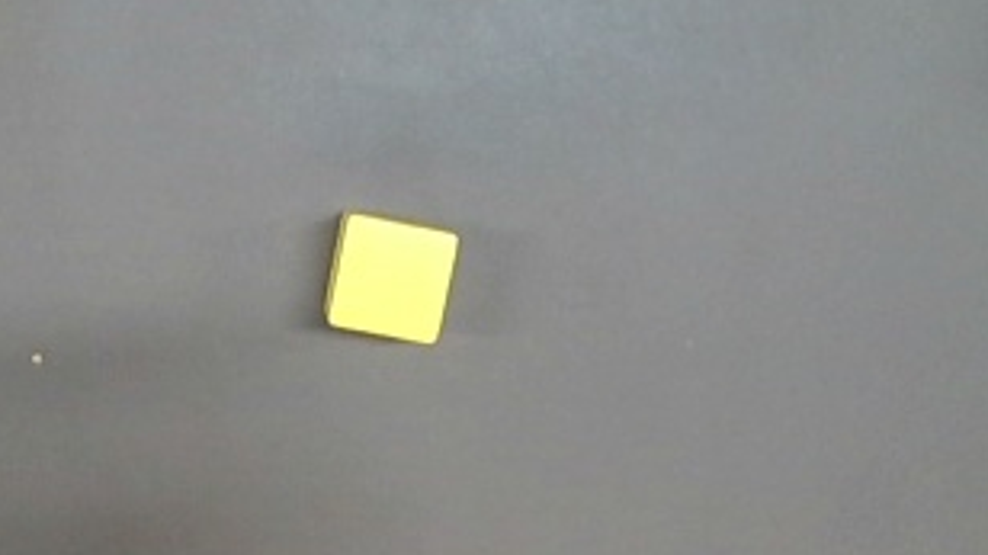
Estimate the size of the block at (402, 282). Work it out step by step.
True span ~ 5.6 cm
Endpoints: (329, 267), (452, 292)
Span in pixels = sqrt((452 - 329)**2 + (292 - 267)**2) = 126 px
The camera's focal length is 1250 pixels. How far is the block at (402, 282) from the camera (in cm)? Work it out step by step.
Distance = focal length * true span / span in pixels = 1250 * 5.6 / 126 = 55.6 cm
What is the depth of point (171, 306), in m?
0.582
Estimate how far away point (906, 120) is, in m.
0.577
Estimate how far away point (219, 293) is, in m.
0.582
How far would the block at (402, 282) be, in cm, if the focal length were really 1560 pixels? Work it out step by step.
Distance = focal length * true span / span in pixels = 1560 * 5.6 / 126 = 69.3 cm
